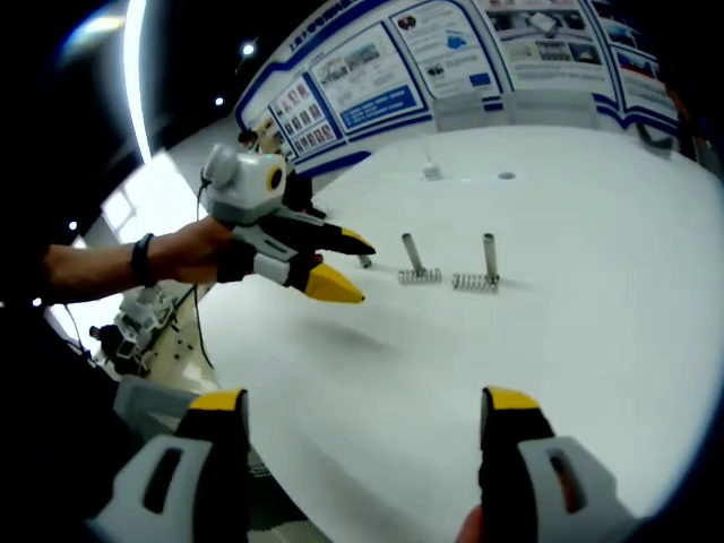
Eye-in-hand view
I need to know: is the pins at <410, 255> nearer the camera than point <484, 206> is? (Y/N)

Y.

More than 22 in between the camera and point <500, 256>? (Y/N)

N.

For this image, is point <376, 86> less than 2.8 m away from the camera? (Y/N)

Y.

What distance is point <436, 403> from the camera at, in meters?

0.170 m.

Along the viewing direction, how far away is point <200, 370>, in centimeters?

165.1 cm.

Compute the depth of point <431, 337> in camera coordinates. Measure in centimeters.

21.9 cm.

